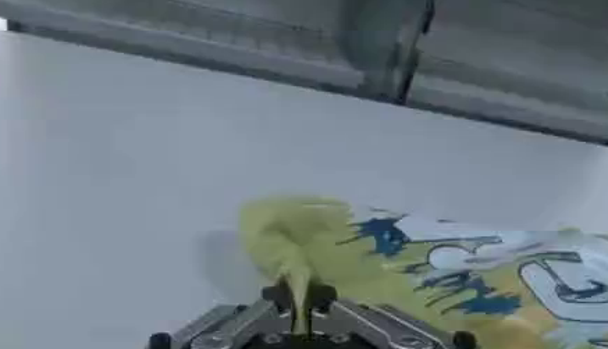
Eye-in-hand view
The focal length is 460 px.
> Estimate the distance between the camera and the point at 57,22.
about 35.9 inches
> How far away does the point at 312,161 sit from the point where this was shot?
about 15.2 inches
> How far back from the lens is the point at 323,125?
about 18.7 inches
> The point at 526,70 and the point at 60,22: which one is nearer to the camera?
the point at 60,22
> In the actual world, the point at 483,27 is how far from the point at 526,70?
about 8.5 inches
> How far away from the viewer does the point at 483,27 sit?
about 56.2 inches
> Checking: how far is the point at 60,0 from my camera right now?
about 38.9 inches
